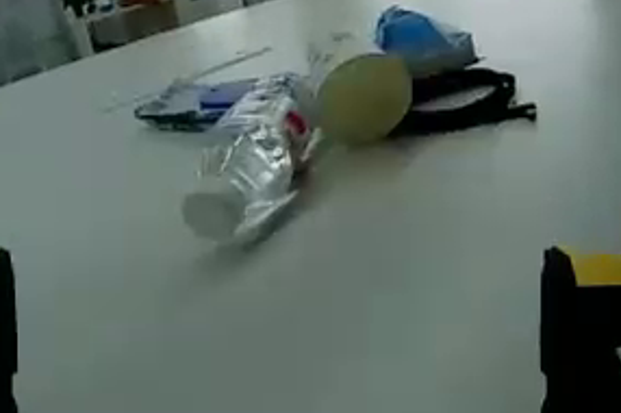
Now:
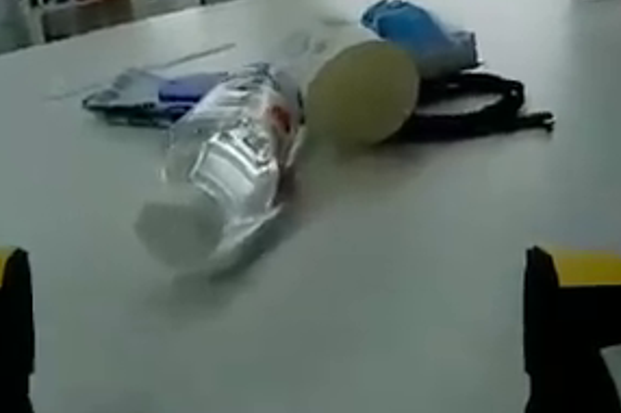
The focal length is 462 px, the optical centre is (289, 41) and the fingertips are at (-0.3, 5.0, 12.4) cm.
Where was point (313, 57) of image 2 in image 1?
[322, 67]
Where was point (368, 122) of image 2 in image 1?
[369, 122]
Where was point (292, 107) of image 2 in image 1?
[305, 112]
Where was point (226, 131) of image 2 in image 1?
[249, 134]
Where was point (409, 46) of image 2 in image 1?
[410, 51]
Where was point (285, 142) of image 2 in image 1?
[300, 141]
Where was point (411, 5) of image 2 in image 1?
[413, 12]
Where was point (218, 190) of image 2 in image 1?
[242, 181]
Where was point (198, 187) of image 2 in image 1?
[226, 180]
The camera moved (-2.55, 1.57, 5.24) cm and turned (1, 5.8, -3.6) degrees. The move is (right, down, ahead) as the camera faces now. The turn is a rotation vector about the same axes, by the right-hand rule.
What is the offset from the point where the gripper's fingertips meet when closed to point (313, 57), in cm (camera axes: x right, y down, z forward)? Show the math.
Match in image 1: (322, 67)
Lens distortion: small
With the camera's turn undone = (322, 67) rotated by (-1, -5.8, 3.6) degrees = (273, 76)
Shift in x = 273 - 313 = -40 px
Pixels from centre = 273 - 289 = -16 px
Depth = (focal length * move right - pixels from centre * move ahead) / shift = (462 * (-2.55) - (-16) * 5.24) / (-40) = (-1178.1 - (-83.84)) / (-40) = -1094.26 / (-40) = 27.4 cm
Right of the camera = (x - centre x) * depth / focal length = (313 - 289) * 27.4 / 462 = 1.4 cm
Down from the camera = (y - centre y) * depth / focal length = (57 - 41) * 27.4 / 462 = 0.9 cm
Offset = (right, down, depth) - fingertips = (1.4, 0.9, 27.4) - (-0.3, 5.0, 12.4) = (1.7, -4.1, 15.0) cm
Would the fingertips close on that exact spot? no
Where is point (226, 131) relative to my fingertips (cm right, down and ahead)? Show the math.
Match in image 1: (249, 134)
Lens distortion: small
With the camera's turn undone = (249, 134) rotated by (-1, -5.8, 3.6) degrees = (195, 140)
Shift in x = 195 - 226 = -31 px
Pixels from centre = 195 - 289 = -94 px
Depth = (focal length * move right - pixels from centre * move ahead) / shift = (462 * (-2.55) - (-94) * 5.24) / (-31) = (-1178.1 - (-492.56)) / (-31) = -685.54 / (-31) = 22.1 cm
Right of the camera = (x - centre x) * depth / focal length = (226 - 289) * 22.1 / 462 = -3.0 cm
Down from the camera = (y - centre y) * depth / focal length = (131 - 41) * 22.1 / 462 = 4.3 cm
Offset = (right, down, depth) - fingertips = (-3.0, 4.3, 22.1) - (-0.3, 5.0, 12.4) = (-2.7, -0.7, 9.7) cm
Would the fingertips close on that exact spot? no
